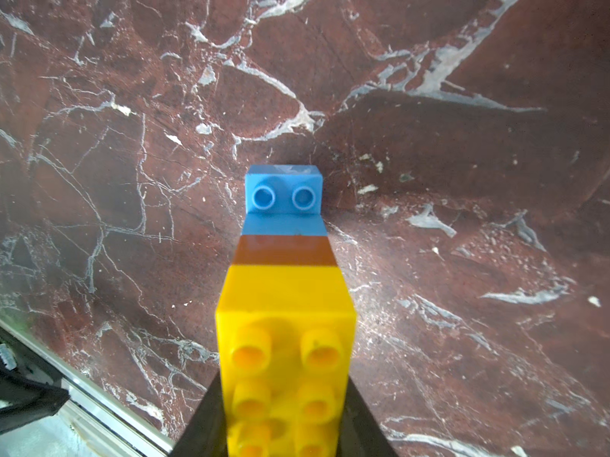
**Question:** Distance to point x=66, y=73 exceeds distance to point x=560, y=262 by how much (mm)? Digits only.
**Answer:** 47

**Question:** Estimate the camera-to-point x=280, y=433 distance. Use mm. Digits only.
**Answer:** 67

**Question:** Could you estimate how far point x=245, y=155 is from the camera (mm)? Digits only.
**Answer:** 173

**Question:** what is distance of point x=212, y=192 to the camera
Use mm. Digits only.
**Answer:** 186

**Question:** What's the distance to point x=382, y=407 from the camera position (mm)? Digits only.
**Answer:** 193

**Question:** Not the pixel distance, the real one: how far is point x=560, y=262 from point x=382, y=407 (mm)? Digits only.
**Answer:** 137

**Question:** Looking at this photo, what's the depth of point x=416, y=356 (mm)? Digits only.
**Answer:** 177

